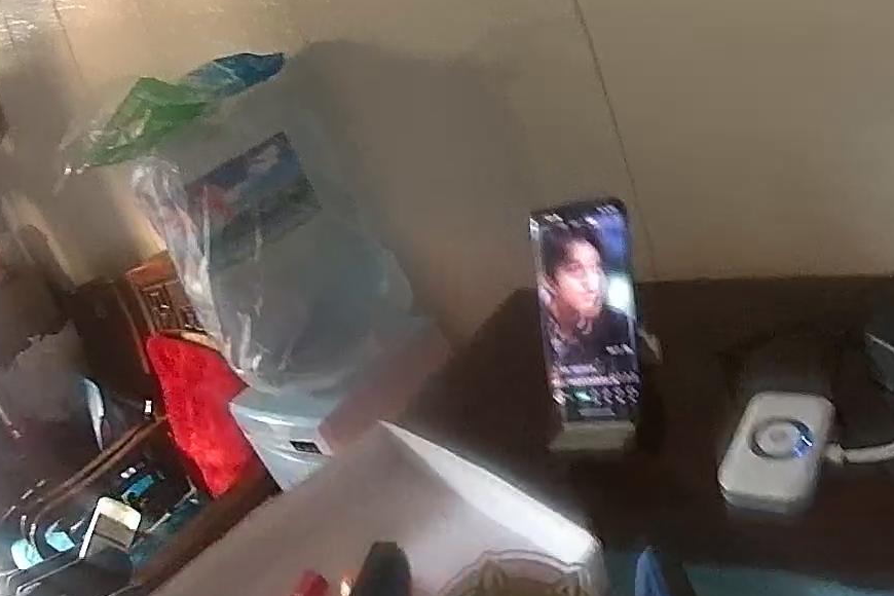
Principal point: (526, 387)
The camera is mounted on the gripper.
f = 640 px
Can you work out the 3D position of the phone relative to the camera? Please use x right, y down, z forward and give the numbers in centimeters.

[4.3, -10.8, 45.3]

